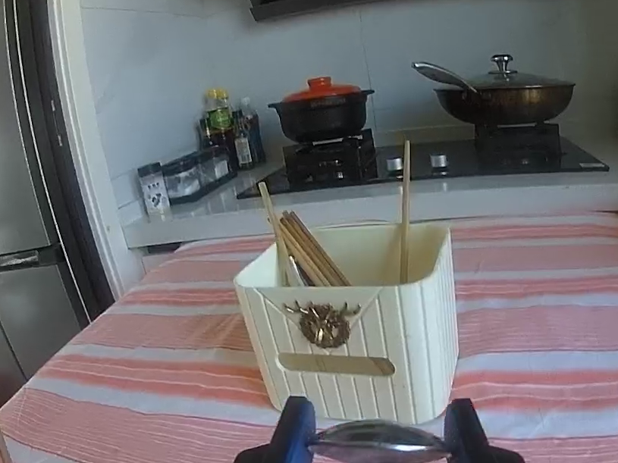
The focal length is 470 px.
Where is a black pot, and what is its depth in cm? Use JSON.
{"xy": [319, 118], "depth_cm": 98.8}
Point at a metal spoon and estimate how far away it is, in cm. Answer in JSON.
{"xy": [378, 450], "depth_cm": 10.5}
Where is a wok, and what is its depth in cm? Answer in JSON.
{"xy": [497, 98], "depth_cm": 85.4}
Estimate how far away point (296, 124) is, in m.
1.009
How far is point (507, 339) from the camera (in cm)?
44.2
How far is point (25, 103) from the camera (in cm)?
73.6
